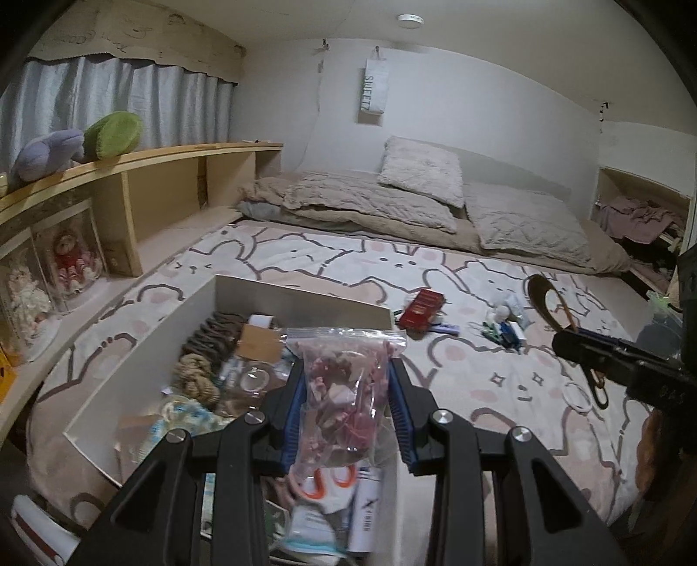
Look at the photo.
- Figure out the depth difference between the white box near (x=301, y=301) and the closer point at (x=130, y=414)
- about 6.8 inches
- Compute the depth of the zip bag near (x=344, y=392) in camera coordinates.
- about 4.3 inches
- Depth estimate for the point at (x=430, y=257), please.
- about 32.5 inches
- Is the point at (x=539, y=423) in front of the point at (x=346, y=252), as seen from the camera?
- yes
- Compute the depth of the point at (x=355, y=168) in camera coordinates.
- about 49.7 inches
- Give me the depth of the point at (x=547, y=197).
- about 40.7 inches
